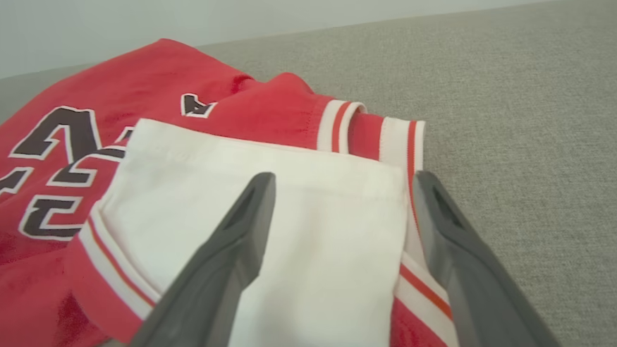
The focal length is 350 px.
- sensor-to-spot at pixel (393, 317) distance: 0.123 m
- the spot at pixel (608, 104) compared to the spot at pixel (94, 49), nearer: the spot at pixel (608, 104)
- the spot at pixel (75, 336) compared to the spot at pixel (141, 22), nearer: the spot at pixel (75, 336)
